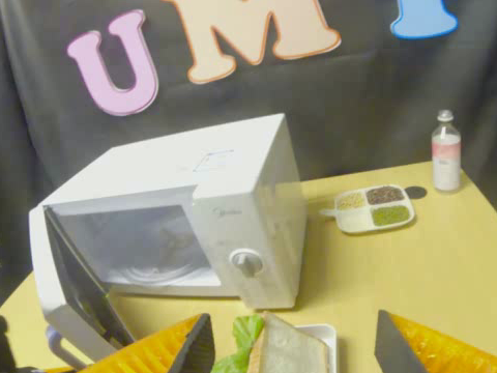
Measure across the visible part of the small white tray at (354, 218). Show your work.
True size: about 17.4 cm
Edges: (329, 216), (411, 202)
Size in pixels = sqrt((411 - 329)^2 + (216 - 202)^2) = 83 px
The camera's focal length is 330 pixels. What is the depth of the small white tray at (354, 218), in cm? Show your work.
Depth = focal length * true size / size in pixels = 330 * 17.4 / 83 = 69.2 cm
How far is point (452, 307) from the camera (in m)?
0.396
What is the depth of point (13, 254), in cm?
89.7
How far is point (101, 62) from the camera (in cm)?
72.7
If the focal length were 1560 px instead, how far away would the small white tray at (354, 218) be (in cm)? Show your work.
Depth = focal length * true size / size in pixels = 1560 * 17.4 / 83 = 327.0 cm
